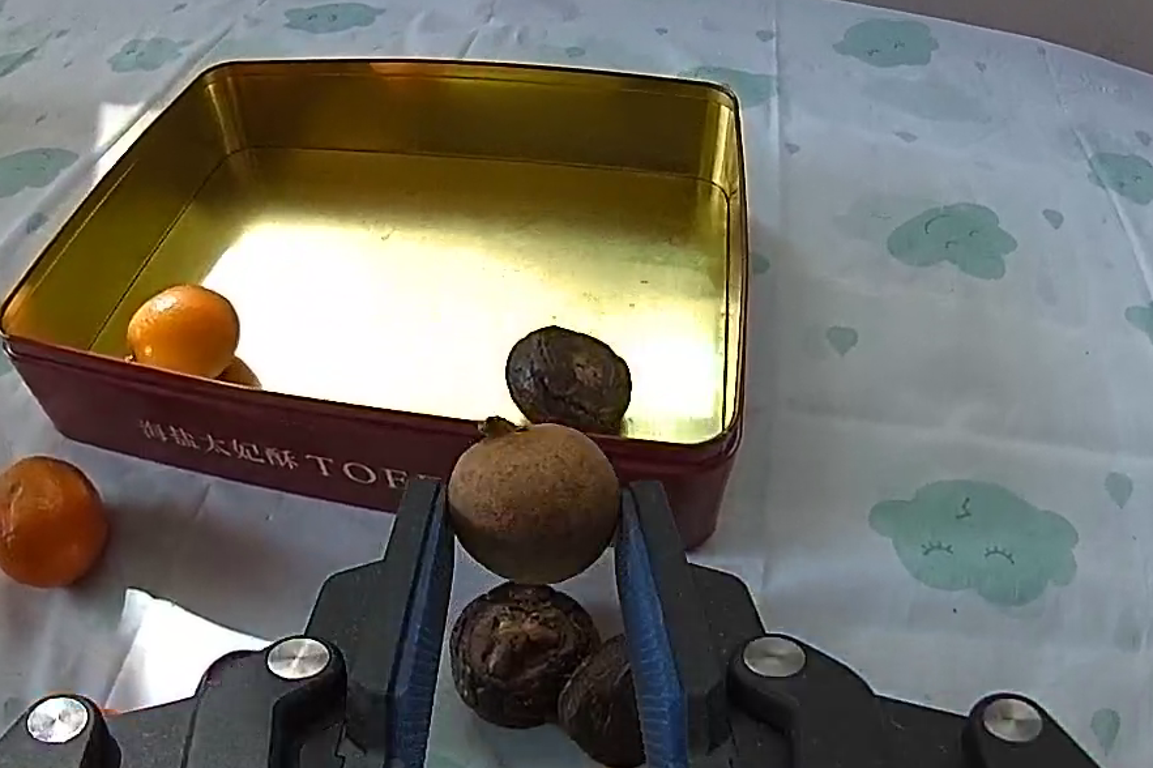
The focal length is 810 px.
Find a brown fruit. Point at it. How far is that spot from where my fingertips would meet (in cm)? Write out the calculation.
Where the fingertips would meet: pixel (538, 523), depth ≈ 12.9 cm
Brown fruit: pixel (532, 495), depth ≈ 11.0 cm
Ahead = object depth - fingertip depth = 11.0 - 12.9 = -1.9 cm
Right of the fingertips ≈ -0.1 cm
Down from the fingertips ≈ -1.0 cm
Straight-line distance = √(ahead² + right² + down²) = √((-1.9)² + (-0.1)² + (-1.0)²) = 2.1 cm
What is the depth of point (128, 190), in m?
0.294
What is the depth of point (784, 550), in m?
0.217
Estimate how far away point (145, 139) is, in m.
0.299
